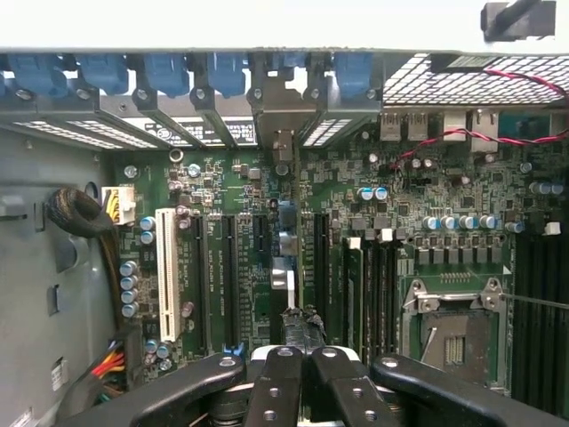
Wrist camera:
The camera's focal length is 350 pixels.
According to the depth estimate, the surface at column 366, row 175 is 23.8 cm from the camera.
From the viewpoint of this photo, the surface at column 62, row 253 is 18.3 cm away.
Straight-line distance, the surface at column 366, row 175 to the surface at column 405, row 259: 6.4 cm.
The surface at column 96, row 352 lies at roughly 21.4 cm from the camera.
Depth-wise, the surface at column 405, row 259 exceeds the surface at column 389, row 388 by 14.7 cm.
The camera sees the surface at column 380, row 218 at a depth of 23.8 cm.
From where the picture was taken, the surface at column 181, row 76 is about 11.3 cm away.
